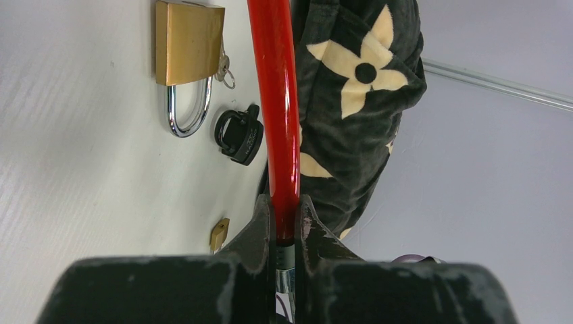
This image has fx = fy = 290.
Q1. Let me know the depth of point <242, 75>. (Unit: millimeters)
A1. 324 millimeters from the camera.

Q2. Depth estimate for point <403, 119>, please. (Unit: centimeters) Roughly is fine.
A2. Maybe 89 centimeters.

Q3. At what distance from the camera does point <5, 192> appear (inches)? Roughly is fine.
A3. Approximately 5 inches.

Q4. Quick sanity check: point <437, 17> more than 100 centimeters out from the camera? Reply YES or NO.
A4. NO.

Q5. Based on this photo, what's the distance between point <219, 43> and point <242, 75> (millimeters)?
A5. Around 91 millimeters.

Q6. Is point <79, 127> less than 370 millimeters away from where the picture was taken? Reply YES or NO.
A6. YES.

